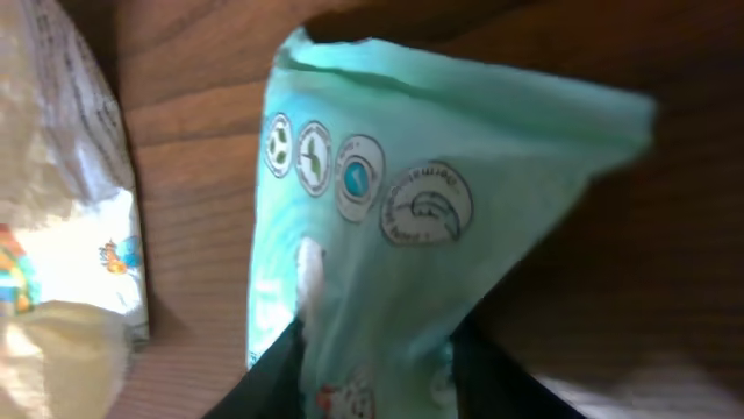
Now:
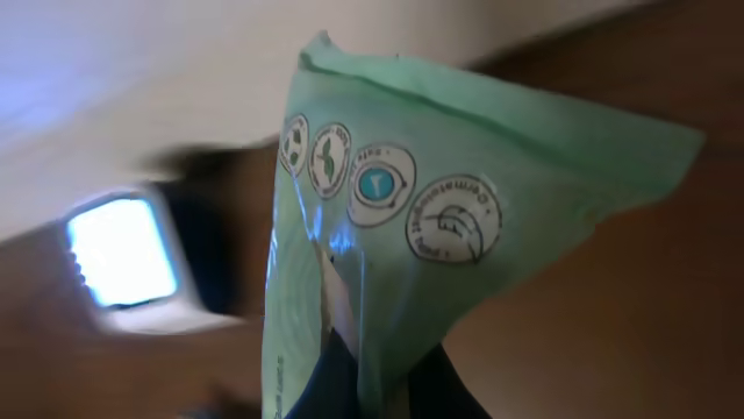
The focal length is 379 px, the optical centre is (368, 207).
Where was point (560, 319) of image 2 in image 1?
out of view
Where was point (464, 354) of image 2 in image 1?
out of view
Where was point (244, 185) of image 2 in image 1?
out of view
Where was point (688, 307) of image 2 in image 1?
out of view
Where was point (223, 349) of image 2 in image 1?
out of view
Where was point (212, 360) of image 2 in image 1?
out of view
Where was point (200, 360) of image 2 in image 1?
out of view
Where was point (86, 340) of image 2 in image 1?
out of view
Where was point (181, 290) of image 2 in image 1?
out of view
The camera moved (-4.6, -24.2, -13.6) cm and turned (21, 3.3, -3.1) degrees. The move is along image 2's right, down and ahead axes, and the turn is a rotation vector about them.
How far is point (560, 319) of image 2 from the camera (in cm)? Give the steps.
Match in image 1: out of view, so can't triangulate
Depth by eye ~ 23.1 cm
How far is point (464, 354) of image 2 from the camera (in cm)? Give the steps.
Match in image 1: out of view, so can't triangulate
Depth by eye ~ 25.0 cm
